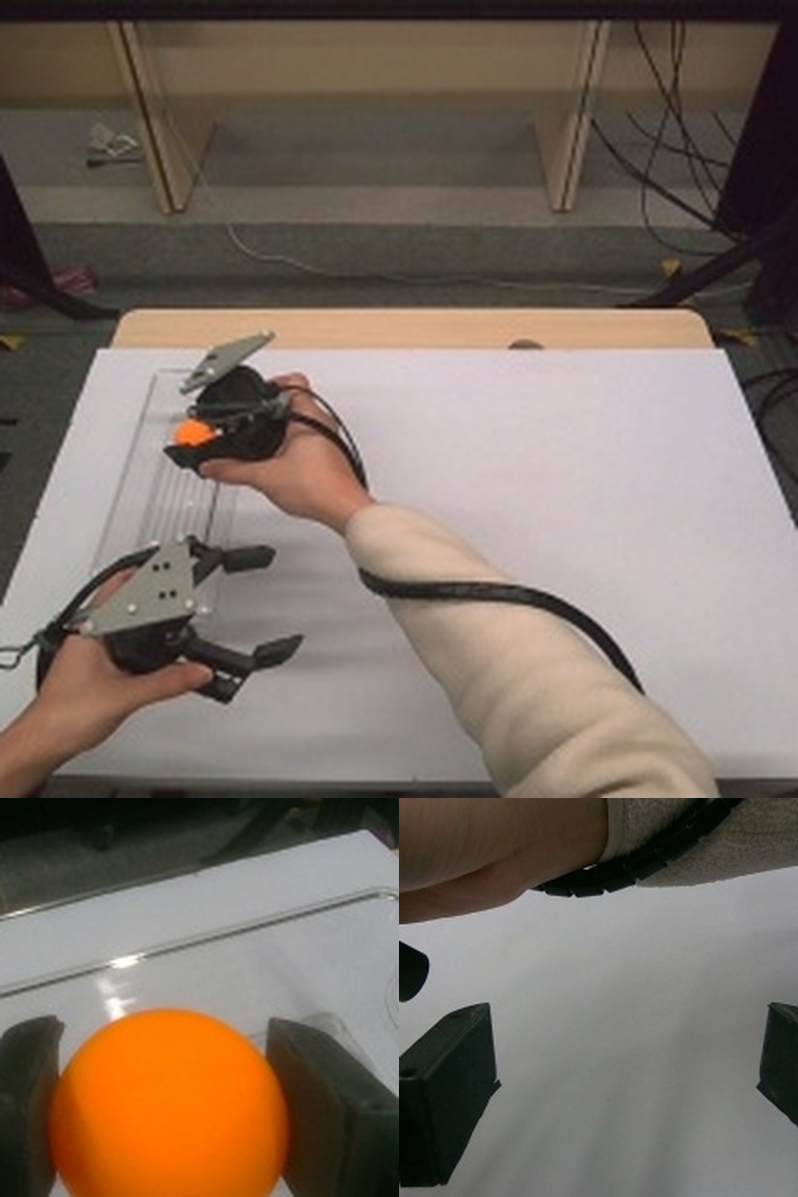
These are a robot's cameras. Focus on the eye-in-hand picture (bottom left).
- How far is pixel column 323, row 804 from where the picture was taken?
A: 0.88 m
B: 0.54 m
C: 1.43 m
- C
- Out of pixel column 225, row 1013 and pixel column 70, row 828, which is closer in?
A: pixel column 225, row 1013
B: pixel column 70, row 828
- A
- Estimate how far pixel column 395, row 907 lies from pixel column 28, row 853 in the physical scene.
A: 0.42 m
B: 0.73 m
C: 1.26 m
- C
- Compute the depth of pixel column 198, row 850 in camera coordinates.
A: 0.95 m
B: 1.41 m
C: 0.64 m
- B
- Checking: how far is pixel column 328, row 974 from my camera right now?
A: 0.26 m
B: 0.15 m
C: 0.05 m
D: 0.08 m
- A
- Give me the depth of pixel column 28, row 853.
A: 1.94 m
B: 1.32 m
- B
